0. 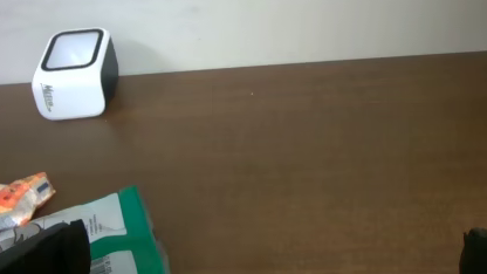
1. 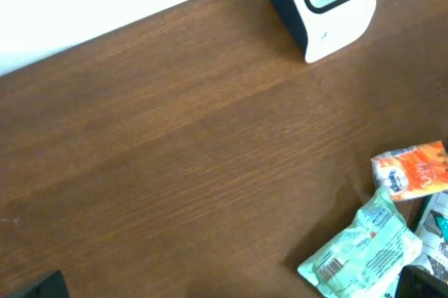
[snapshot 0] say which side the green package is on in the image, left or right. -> Left.
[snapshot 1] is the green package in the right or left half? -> Right.
